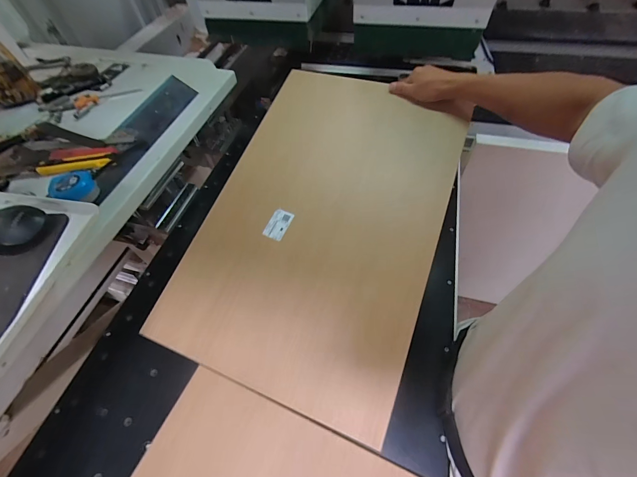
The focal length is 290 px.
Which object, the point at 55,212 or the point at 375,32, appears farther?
the point at 375,32

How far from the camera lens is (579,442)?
0.670ft

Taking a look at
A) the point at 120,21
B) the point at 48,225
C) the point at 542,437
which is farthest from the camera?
the point at 120,21

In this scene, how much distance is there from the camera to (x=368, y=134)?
0.681 m

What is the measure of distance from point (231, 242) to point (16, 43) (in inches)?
36.70

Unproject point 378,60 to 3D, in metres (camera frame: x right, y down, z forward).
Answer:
(0.185, -0.546, 0.905)

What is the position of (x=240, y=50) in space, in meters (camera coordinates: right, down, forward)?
(-0.294, -0.705, 1.106)

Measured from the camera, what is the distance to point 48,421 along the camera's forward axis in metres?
0.450

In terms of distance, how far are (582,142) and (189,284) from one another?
1.999ft

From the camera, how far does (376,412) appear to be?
1.373ft

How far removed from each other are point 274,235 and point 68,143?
47.9 cm

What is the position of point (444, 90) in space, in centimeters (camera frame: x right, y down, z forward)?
(24.6, -29.0, 57.7)

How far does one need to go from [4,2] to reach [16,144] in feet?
1.804

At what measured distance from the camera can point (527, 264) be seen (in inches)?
45.66

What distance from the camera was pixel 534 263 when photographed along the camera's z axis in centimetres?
114.7

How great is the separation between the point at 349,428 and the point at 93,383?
41.7 centimetres

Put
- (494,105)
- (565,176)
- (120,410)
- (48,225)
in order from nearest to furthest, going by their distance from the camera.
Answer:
(48,225) → (120,410) → (494,105) → (565,176)

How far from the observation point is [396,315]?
1.607 ft

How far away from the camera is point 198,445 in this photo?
41.4 centimetres

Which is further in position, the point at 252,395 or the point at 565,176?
the point at 565,176

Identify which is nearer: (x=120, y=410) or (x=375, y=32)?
(x=120, y=410)

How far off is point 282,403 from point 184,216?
0.451 m

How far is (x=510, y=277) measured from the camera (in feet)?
3.954
